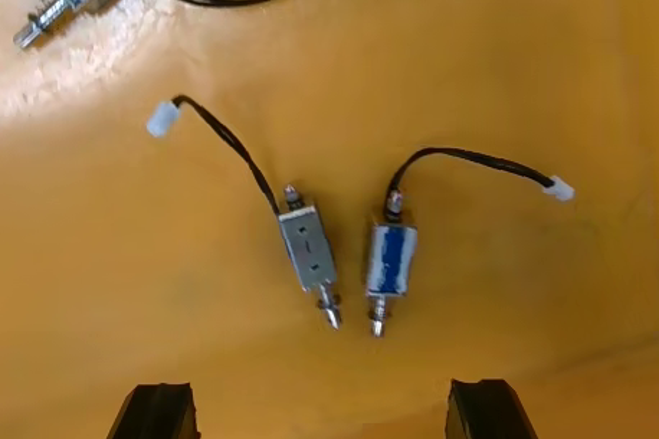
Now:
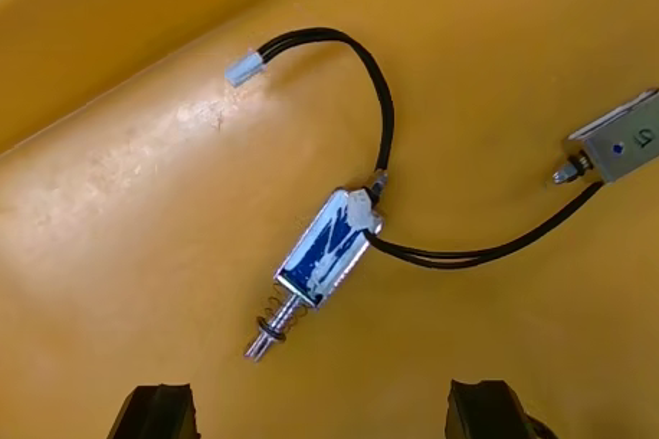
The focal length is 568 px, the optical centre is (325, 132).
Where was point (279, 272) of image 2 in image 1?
out of view
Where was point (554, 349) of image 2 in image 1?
[272, 98]
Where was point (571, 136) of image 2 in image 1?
out of view
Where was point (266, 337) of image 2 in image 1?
[34, 30]
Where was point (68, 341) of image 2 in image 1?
out of view
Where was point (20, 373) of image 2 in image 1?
out of view
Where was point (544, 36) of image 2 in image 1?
out of view
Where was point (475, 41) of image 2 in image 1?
out of view
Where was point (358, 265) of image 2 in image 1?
out of view
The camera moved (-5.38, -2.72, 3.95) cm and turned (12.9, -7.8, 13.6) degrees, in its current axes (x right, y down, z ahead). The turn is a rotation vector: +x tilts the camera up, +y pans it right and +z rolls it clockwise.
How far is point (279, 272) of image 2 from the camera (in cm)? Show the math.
In image 1: out of view, so can't triangulate
Depth ~ 15.0 cm
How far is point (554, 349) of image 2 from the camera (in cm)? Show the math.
In image 1: (272, 98)
Lens distortion: small
With the camera's turn undone = (272, 98) rotated by (-12.9, 7.8, -13.6) degrees = (358, 230)
Disparity in x = 358 - 554 = -196 px
Pixels from centre = 358 - 325 = 33 px
Depth = (focal length * move right - pixels from centre * move ahead) / disparity = (568 * (-5.38) - 33 * 3.95) / (-196) = (-3055.84 - 130.35) / (-196) = -3186.19 / (-196) = 16.3 cm
